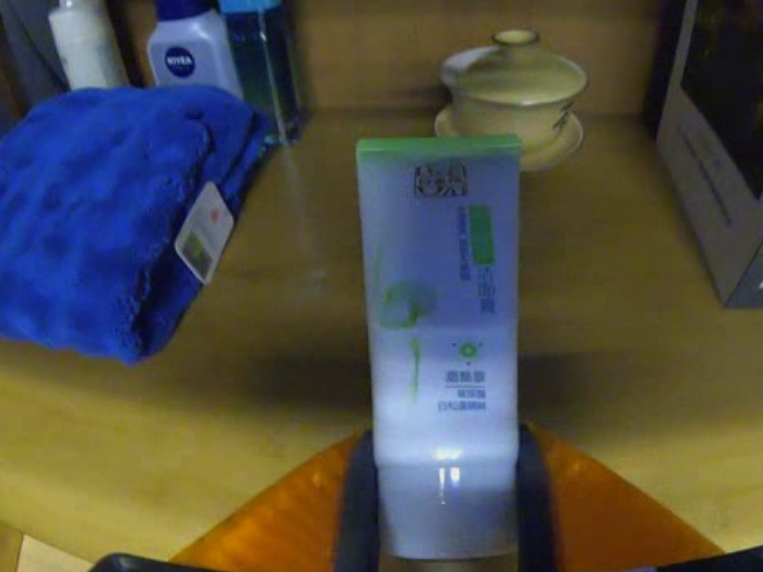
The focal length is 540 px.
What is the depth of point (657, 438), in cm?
18.3
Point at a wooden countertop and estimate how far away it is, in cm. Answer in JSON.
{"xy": [699, 388], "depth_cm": 20.0}
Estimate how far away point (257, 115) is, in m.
0.325
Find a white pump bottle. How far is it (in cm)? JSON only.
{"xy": [82, 22], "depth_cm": 29.5}
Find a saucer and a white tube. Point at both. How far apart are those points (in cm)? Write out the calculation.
Saucer: at (559, 150), depth ≈ 31.5 cm
White tube: at (437, 320), depth ≈ 11.8 cm
Difference in the image plane ≈ 10.3 cm
Depth difference = 31.5 − 11.8 = 19.7 cm
Straight-line distance = √(difference in the image plane² + depth difference²) = √(10.3² + 19.7²) = 22.2 cm
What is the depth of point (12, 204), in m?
0.213
